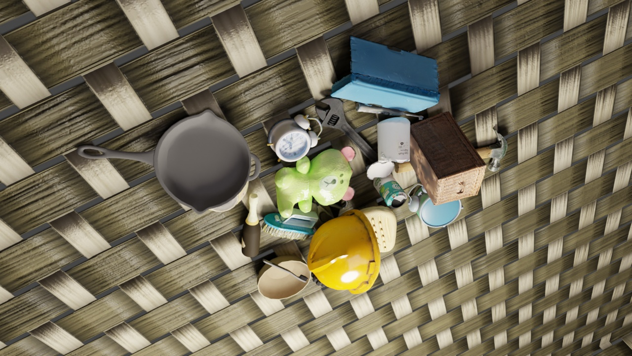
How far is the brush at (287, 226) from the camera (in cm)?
114.2
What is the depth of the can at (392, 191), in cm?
115.4
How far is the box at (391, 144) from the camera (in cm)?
108.7
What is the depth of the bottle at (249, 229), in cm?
111.5
